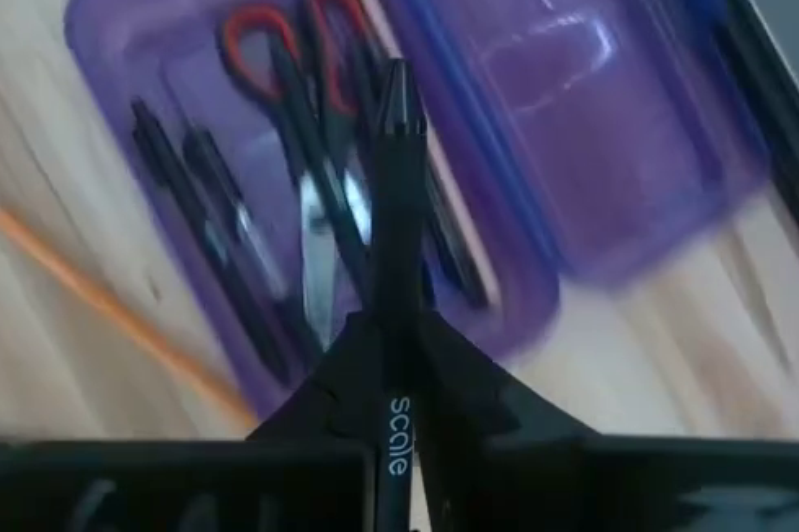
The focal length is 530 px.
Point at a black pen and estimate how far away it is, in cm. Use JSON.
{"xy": [167, 172], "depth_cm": 23.6}
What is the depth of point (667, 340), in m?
0.271
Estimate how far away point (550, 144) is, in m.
0.266
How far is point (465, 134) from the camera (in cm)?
24.4
